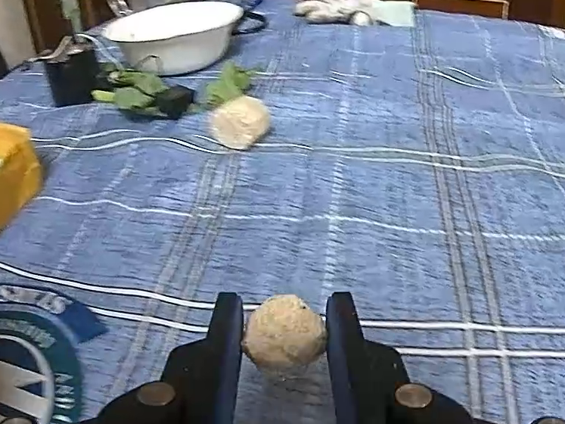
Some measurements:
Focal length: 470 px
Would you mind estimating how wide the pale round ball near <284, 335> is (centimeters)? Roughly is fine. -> 2 centimeters
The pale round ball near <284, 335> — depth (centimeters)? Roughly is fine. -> 11 centimeters
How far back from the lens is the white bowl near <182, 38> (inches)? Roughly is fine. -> 17 inches
